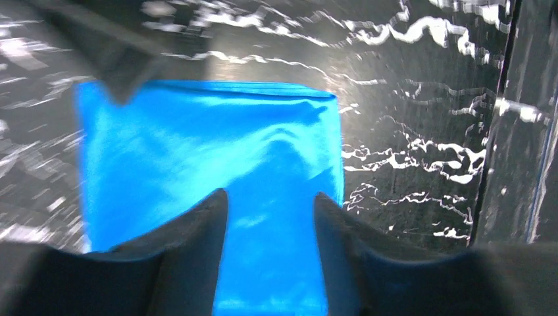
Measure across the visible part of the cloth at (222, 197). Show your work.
Actual size ≈ 26.5 cm
Opposite edges: (82, 199), (342, 197)
Size in the image = √((342 - 82)² + (199 - 197)²) = 260 px
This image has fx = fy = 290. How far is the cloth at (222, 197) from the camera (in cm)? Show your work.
Depth = focal length · actual size / size in the image = 290 · 26.5 / 260 = 29.6 cm
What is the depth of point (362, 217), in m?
0.31
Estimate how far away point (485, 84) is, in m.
0.31
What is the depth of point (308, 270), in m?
0.31
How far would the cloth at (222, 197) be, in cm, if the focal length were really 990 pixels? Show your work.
Depth = focal length · actual size / size in the image = 990 · 26.5 / 260 = 100.9 cm
